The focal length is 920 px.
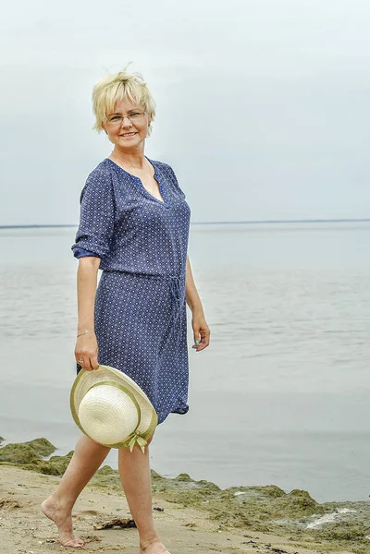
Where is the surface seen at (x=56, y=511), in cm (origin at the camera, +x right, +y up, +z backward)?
(-51, -93, -364)

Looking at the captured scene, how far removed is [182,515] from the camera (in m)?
4.59

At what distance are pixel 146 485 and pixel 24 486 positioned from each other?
1.60m

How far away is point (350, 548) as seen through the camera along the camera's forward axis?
4219 millimetres

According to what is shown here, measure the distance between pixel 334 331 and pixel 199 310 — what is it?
9249 mm

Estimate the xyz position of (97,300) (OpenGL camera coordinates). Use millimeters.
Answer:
(-324, -87, -3400)

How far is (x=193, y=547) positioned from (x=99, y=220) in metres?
1.41

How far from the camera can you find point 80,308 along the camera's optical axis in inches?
130

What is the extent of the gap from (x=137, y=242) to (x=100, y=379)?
52 cm

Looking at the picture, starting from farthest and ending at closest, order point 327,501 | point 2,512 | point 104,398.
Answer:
point 327,501 → point 2,512 → point 104,398

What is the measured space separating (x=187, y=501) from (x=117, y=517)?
0.93 metres

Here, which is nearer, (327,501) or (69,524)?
(69,524)

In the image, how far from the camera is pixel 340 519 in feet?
16.2

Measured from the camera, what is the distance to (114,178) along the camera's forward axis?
3438mm

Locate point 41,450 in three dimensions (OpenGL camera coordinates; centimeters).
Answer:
(-102, -123, -650)

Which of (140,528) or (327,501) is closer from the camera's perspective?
(140,528)

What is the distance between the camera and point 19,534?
3.75m

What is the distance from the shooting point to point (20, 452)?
6.25 meters

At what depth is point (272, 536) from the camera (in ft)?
14.2

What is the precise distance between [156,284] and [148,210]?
0.92 feet

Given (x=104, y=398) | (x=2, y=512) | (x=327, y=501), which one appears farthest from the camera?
(x=327, y=501)

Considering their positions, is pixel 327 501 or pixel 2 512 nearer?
pixel 2 512

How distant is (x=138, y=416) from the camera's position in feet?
10.9
